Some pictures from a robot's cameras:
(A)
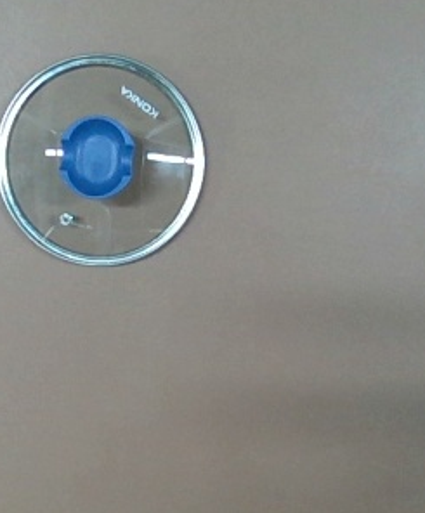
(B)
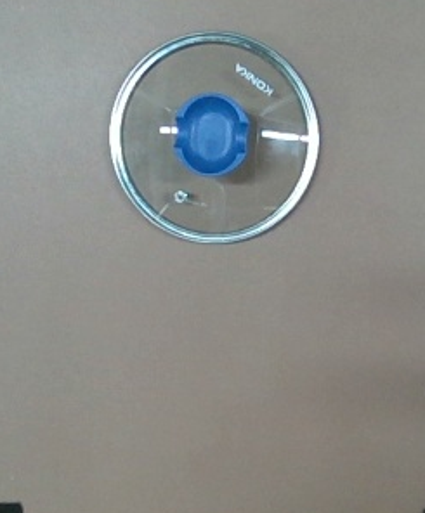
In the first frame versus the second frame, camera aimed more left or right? right
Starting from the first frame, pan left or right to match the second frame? left
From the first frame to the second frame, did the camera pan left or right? left
